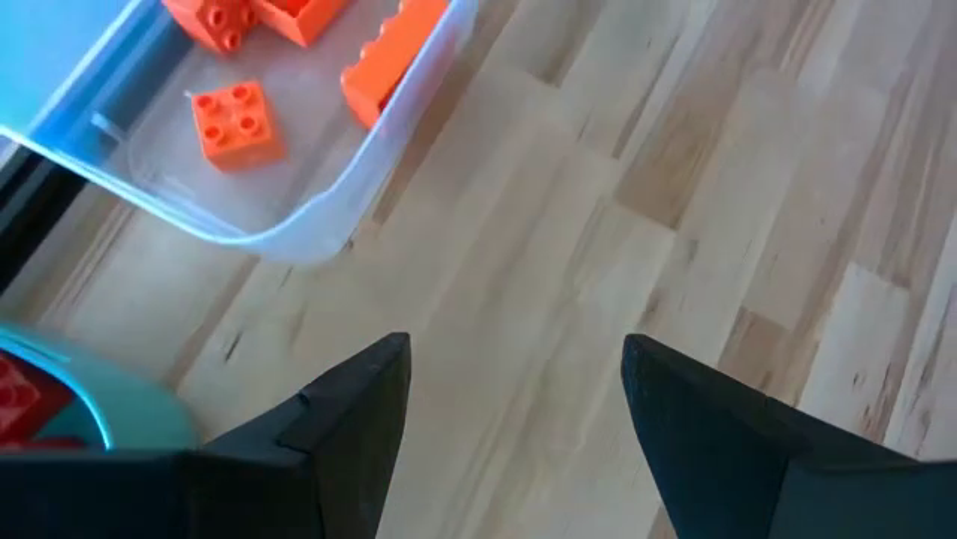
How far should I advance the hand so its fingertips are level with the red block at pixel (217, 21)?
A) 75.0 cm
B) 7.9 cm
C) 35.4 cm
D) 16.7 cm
D) 16.7 cm

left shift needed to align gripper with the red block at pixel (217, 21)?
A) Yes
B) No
A) Yes

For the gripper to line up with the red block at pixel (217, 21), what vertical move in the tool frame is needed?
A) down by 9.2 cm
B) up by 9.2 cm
B) up by 9.2 cm

